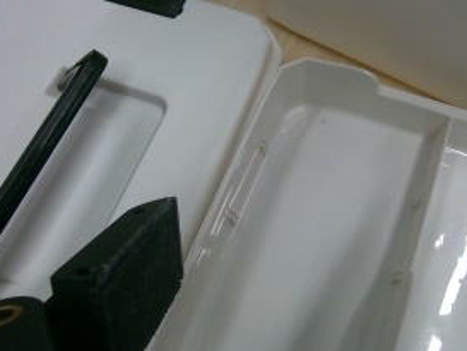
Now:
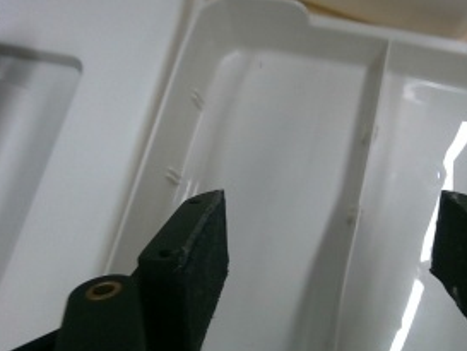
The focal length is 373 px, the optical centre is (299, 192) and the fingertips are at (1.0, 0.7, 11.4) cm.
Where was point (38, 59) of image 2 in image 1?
[127, 94]
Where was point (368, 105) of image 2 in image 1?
[422, 172]
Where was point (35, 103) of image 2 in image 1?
[118, 134]
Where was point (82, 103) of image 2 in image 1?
[163, 140]
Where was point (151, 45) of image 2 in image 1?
[231, 95]
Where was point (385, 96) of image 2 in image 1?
[439, 166]
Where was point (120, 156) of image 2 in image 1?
[191, 194]
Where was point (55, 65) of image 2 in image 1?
[141, 101]
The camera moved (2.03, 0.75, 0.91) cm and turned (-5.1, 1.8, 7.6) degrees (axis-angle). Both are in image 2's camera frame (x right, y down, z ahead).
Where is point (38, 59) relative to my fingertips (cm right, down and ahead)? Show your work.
Match in image 1: (127, 94)
Lens distortion: small
Corrected for the turn = (127, 94) rotated by (5.1, -1.8, -7.6) degrees = (94, 82)
Shift in x = 94 - 38 = 56 px
Pixels from centre = 94 - 299 = -205 px
Depth = (focal length · move right - pixels from centre · move ahead) / shift = (373 · 2.03 - (-205) · 0.91) / 56 = (757.19 - (-186.55)) / 56 = 943.74 / 56 = 16.9 cm
Right of the camera ≈ -12.0 cm
Down from the camera ≈ -6.1 cm
From the fingertips = (right, down, depth) - fingertips = (-12.0, -6.1, 16.9) - (1.0, 0.7, 11.4) = (-13.0, -6.8, 5.5) cm
Is that point where the fingertips would close? no
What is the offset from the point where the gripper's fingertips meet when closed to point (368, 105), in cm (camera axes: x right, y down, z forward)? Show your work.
Match in image 1: (422, 172)
Lens distortion: small
Corrected for the turn = (422, 172) rotated by (5.1, -1.8, -7.6) degrees = (404, 123)
Shift in x = 404 - 368 = 36 px
Pixels from centre = 404 - 299 = 105 px
Depth = (focal length · move right - pixels from centre · move ahead) / shift = (373 · 2.03 - 105 · 0.91) / 36 = (757.19 - 95.55) / 36 = 661.64 / 36 = 18.4 cm
Right of the camera = (x - centre x) · depth / focal length = (368 - 299) · 18.4 / 373 = 3.4 cm
Down from the camera = (y - centre y) · depth / focal length = (105 - 192) · 18.4 / 373 = -4.3 cm
From the fingertips = (right, down, depth) - fingertips = (3.4, -4.3, 18.4) - (1.0, 0.7, 11.4) = (2.4, -5.0, 7.0) cm
Is that point where the fingertips would close? no
